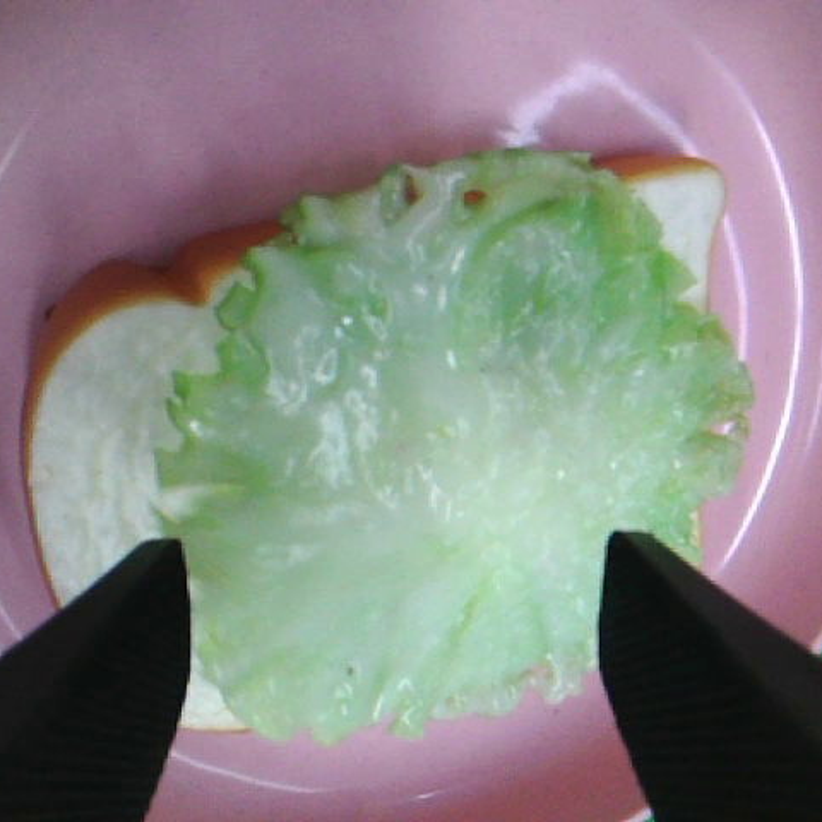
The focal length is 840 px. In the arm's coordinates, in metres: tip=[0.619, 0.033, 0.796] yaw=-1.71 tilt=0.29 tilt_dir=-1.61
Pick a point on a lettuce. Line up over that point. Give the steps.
Lettuce: at (466, 384)
Where the gripper would land: (335, 490)
Error right in the image ~ 0.024 m
Error up in the image ~ 0.018 m
Image right, in the arm's axes = (cos(yaw), sin(yaw)) = (cos(-1.71), sin(-1.71)) = (-0.139, -0.990)
Image up, in the arm's axes = (-sin(yaw), cos(yaw)) = (0.990, -0.139)
Move = error right * image right + error up * image up = 0.024 * (-0.139, -0.990) + 0.018 * (0.990, -0.139) = (0.014, -0.026) m
Goal = tip + move = (0.619, 0.033) + (0.014, -0.026) = (0.633, 0.007) m
Distance to move = sqrt(0.014**2 + (-0.026)**2) = 0.030 m
Already lined up (within 0.02 m)? 0.030 >= 0.02, so no
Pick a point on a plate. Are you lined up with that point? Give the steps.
Plate: at (47, 137)
Where the gripper would land: (335, 490)
Error right in the image ~ -0.043 m
Error up in the image ~ 0.060 m
Image right, in the arm's axes = (cos(yaw), sin(yaw)) = (cos(-1.71), sin(-1.71)) = (-0.139, -0.990)
Image up, in the arm's axes = (-sin(yaw), cos(yaw)) = (0.990, -0.139)
Move = error right * image right + error up * image up = -0.043 * (-0.139, -0.990) + 0.060 * (0.990, -0.139) = (0.065, 0.034) m
Goal = tip + move = (0.619, 0.033) + (0.065, 0.034) = (0.684, 0.067) m
Distance to move = sqrt(0.065**2 + 0.034**2) = 0.073 m
Lined up (within 0.02 m)? 0.073 >= 0.02, so no
